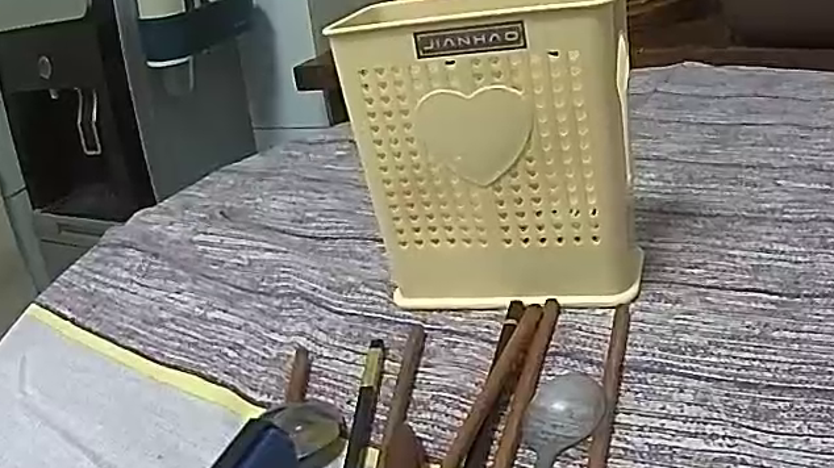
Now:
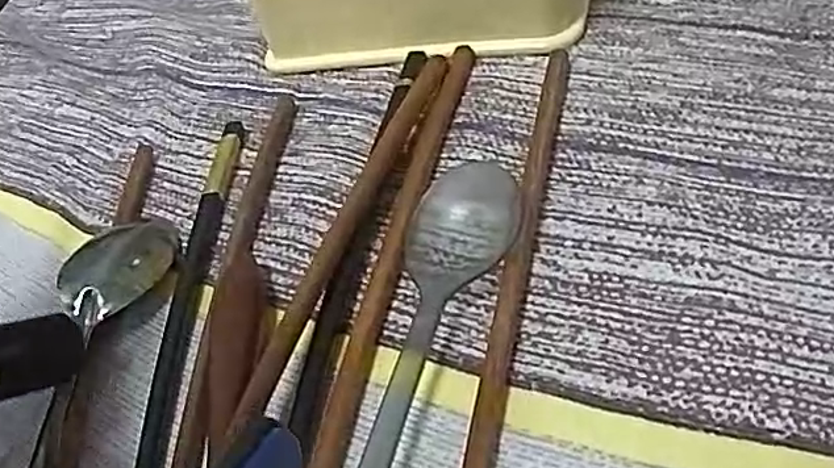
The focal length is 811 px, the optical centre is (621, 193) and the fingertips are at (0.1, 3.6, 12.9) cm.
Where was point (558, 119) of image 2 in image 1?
[623, 351]
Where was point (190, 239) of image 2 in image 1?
[353, 418]
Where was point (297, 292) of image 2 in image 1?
[446, 454]
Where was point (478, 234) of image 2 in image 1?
[571, 421]
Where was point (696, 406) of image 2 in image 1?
out of view
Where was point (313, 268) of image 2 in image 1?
[457, 440]
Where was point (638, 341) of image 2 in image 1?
out of view
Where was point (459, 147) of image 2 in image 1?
[554, 367]
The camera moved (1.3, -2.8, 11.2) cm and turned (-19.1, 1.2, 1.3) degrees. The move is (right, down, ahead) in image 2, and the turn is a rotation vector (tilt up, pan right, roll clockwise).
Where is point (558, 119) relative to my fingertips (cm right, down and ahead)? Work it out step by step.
Same point in image 1: (623, 351)
Lens distortion: small
Corrected for the turn = (623, 351) rotated by (19.1, -1.2, -1.3) degrees = (606, 78)
Shift in x = 606 − 558 = 48 px
Pixels from centre = 606 − 621 = -15 px
Depth = (focal length × move right − pixels from centre × move ahead) / shift = (811 × 1.3 − (-15) × 11.2) / 48 = (1054.3 − (-168)) / 48 = 1222.3 / 48 = 25.5 cm
Right of the camera = (x − centre x) × depth / focal length = (558 − 621) × 25.5 / 811 = -2.0 cm
Down from the camera = (y − centre y) × depth / focal length = (119 − 193) × 25.5 / 811 = -2.3 cm
Offset = (right, down, depth) − fingertips = (-2.0, -2.3, 25.5) − (0.1, 3.6, 12.9) = (-2.1, -5.9, 12.6) cm
If I closed now, would that point be between the fingertips? no
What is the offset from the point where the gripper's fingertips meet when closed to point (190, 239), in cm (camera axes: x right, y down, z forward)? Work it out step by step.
Same point in image 1: (353, 418)
Lens distortion: too large to triangulate
Depth by eye ≈ 23.0 cm
Right of the camera ≈ -13.7 cm
Down from the camera ≈ 1.5 cm
Offset = (right, down, depth) − fingertips = (-13.7, 1.5, 23.0) − (0.1, 3.6, 12.9) = (-13.8, -2.1, 10.1) cm
If I closed now, would that point be between the fingertips? no
